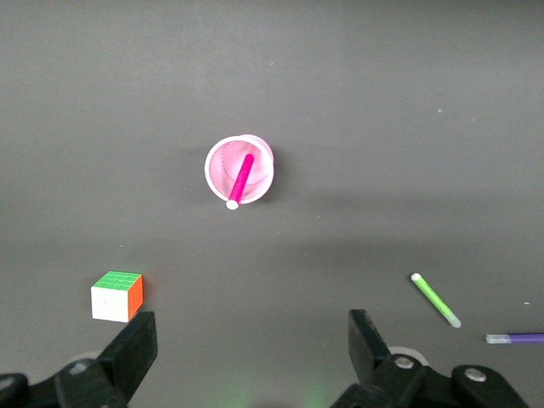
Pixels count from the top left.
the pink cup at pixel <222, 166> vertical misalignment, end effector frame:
3.8in up
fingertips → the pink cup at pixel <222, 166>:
14.7in
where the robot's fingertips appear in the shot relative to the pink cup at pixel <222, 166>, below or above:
below
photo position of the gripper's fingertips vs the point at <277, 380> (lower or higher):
higher
